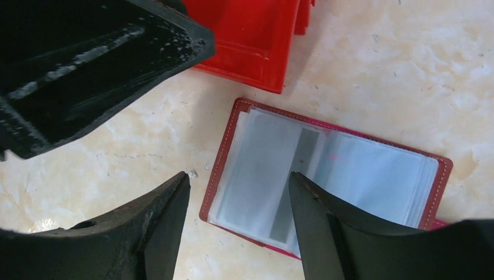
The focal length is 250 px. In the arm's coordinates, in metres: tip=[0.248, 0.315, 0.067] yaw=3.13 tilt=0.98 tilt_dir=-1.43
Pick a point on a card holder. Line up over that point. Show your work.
Card holder: pixel (388, 177)
Where the gripper would land: (256, 173)
Gap right in the image ≈ 0.092 m
Gap up in the image ≈ -0.002 m
Image right, in the arm's axes = (cos(yaw), sin(yaw)) = (cos(3.13), sin(3.13)) = (-1.000, 0.012)
Image up, in the arm's axes = (-sin(yaw), cos(yaw)) = (-0.012, -1.000)
Move = gap right × image right + gap up × image up = 0.092 × (-1.000, 0.012) + (-0.002) × (-0.012, -1.000) = (-0.092, 0.003) m
Target = tip + move = (0.248, 0.315) + (-0.092, 0.003) = (0.156, 0.318) m
Distance to move = √((-0.092)² + 0.003²) = 0.092 m
Already lined up (within 0.02 m)? 0.092 ≥ 0.02, so no
